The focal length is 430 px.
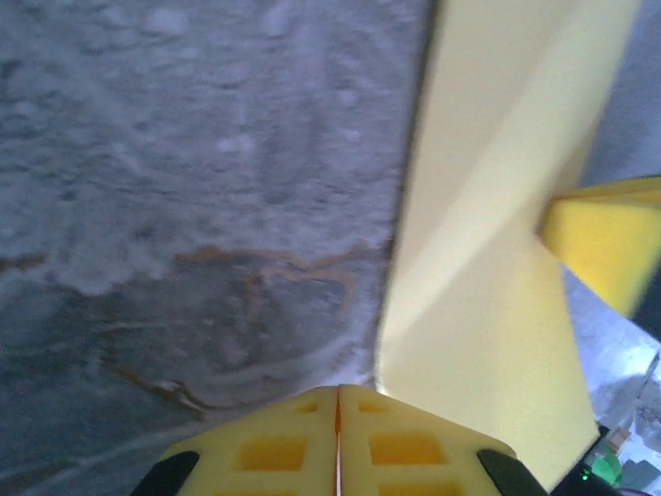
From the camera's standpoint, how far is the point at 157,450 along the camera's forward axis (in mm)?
77

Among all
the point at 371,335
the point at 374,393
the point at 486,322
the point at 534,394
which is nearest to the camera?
the point at 374,393

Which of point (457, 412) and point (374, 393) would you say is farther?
point (457, 412)

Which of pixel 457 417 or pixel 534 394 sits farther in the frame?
pixel 534 394

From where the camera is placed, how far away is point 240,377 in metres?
0.08

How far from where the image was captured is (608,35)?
125mm

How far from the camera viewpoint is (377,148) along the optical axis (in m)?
0.08

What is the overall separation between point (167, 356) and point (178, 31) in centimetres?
4.9

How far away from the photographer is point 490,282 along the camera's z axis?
0.460 ft

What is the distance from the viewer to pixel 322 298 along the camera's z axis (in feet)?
0.29

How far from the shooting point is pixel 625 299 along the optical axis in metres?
0.12

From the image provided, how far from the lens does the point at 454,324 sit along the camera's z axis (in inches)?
5.32

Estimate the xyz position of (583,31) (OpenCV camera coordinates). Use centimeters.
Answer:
(7.0, -5.9, 11.5)

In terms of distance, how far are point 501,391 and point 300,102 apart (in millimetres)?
175

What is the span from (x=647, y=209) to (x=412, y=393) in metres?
0.09

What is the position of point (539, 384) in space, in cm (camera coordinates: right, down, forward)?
(11.1, 7.2, 22.4)

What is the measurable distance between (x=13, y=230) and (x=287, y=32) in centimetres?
4.5

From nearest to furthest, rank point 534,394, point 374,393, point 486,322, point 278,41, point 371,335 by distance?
point 278,41, point 374,393, point 371,335, point 486,322, point 534,394

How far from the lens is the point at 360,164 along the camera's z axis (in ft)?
0.27

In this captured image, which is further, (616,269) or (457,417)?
(457,417)

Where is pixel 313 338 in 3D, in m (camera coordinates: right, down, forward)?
(-0.004, 0.020, 0.093)

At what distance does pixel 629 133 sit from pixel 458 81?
4.81 inches

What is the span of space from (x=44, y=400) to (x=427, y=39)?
0.287ft
